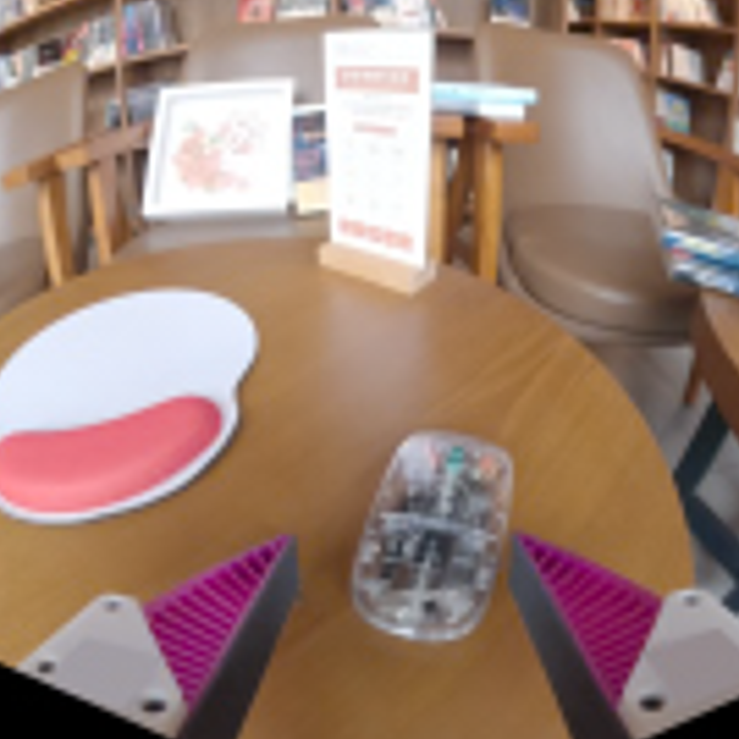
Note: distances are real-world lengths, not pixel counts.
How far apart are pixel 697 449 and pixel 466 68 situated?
1863mm

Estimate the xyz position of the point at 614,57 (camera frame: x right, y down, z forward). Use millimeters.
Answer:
(574, -750, 865)

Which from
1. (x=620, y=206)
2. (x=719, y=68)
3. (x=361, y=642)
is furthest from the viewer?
(x=719, y=68)

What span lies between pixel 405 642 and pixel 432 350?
21.0 cm

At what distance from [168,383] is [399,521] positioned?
0.623 feet

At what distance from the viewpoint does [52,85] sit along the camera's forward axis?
82.7 cm

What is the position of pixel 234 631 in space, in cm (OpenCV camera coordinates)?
(-3.3, 6.1, 9.8)

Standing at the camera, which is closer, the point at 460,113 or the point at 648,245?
the point at 460,113

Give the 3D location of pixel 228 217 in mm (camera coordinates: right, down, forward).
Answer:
(-271, -285, 861)

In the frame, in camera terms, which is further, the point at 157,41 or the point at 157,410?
the point at 157,41

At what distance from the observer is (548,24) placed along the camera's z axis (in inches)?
60.40

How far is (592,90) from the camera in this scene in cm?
88.4

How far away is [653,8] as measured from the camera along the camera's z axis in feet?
6.288

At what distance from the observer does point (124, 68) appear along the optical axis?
1506 mm

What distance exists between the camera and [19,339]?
36.5 cm

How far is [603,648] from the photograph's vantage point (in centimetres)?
8.1

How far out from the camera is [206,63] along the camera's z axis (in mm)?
859

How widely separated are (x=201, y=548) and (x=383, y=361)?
6.91 inches

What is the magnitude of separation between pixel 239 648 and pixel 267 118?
0.965m

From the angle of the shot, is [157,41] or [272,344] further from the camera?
[157,41]

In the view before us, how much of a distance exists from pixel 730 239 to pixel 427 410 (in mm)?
439

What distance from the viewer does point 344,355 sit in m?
0.337

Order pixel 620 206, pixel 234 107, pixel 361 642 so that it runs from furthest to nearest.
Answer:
pixel 620 206 → pixel 234 107 → pixel 361 642
